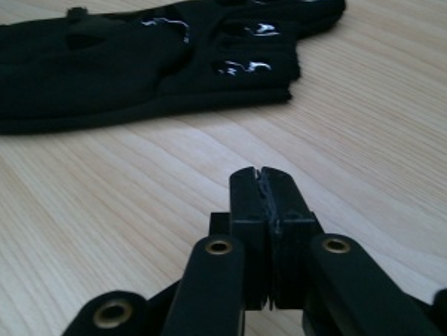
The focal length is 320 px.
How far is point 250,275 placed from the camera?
0.074 meters

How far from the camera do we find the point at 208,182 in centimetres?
14.7

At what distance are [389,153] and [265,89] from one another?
0.066 m

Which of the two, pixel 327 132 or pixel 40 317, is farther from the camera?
pixel 327 132

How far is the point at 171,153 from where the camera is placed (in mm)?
157

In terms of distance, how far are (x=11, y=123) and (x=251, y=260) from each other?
0.505 ft

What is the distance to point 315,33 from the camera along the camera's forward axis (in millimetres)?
194

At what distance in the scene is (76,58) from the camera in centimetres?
17.6

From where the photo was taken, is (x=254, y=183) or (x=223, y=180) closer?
(x=254, y=183)

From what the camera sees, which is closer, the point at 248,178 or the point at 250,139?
the point at 248,178

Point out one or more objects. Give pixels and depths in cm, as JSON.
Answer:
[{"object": "glove", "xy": [125, 66], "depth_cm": 17.1}]

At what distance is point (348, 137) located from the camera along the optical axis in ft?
0.501

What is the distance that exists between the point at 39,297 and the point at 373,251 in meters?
0.131

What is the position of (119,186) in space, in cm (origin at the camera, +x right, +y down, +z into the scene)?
(-4.8, 0.9, 15.0)

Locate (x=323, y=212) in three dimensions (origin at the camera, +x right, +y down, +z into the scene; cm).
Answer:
(4.2, 1.8, 13.4)

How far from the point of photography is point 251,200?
8.4 cm

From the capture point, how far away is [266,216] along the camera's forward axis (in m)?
0.078

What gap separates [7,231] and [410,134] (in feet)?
0.619
